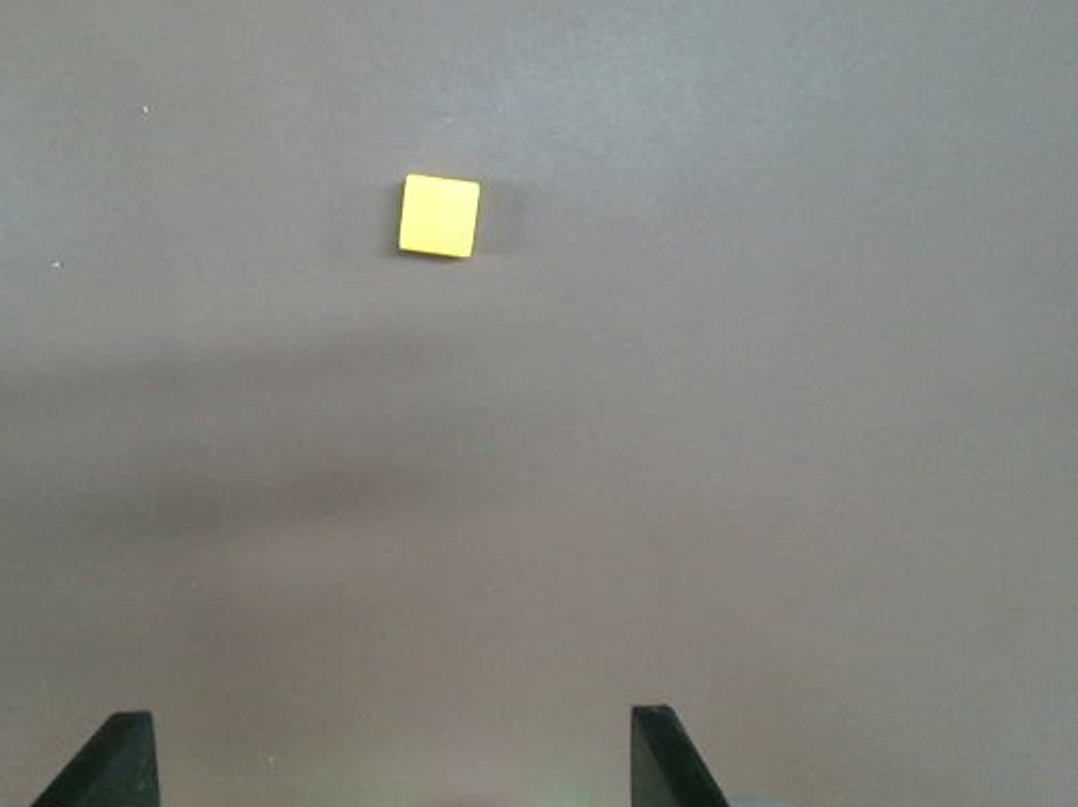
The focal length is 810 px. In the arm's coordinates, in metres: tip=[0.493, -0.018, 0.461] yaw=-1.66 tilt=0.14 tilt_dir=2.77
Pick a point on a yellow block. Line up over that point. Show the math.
Yellow block: pixel (438, 213)
Where the gripper would land: (450, 350)
Gap right in the picture ≈ -0.006 m
Gap up in the picture ≈ 0.101 m
Picture right, in the arm's axes = (cos(yaw), sin(yaw)) = (cos(-1.66), sin(-1.66)) = (-0.089, -0.996)
Picture up, in the arm's axes = (-sin(yaw), cos(yaw)) = (0.996, -0.089)
Move = gap right * picture right + gap up * picture up = -0.006 * (-0.089, -0.996) + 0.101 * (0.996, -0.089) = (0.101, -0.003) m
Goal = tip + move = (0.493, -0.018) + (0.101, -0.003) = (0.594, -0.021) m
Length of the move = sqrt(0.101^2 + (-0.003)^2) = 0.101 m
Already lined up (within 0.02 m)? 0.101 >= 0.02, so no
